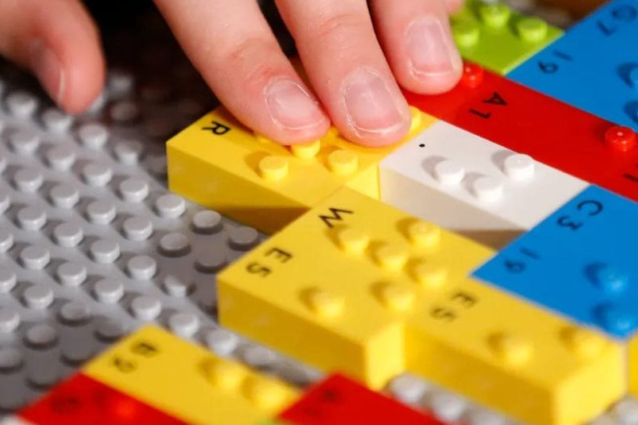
How much distance lies between the white lego brick @ column 472, row 184 and the green lego brick @ column 499, row 35, point to point (cm)? Return JSON. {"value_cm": 4.9}
How far apart are the point at column 194, row 234 and the point at column 447, row 300 in real space, point to point (cm)? Return JSON. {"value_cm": 5.4}
Depth to the green lego brick @ column 499, row 35, please. Give it in cm. Return JSON. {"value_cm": 52.0}
Depth of the white lego brick @ column 472, row 184 from the viewer (cm)? Return JSON. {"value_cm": 47.8}
What's the distance to the point at column 447, row 300 from the camera position (cm)? Return JSON. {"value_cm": 45.7}
What's the depth to the point at column 457, row 151 (cm)? Return JSON. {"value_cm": 48.8}
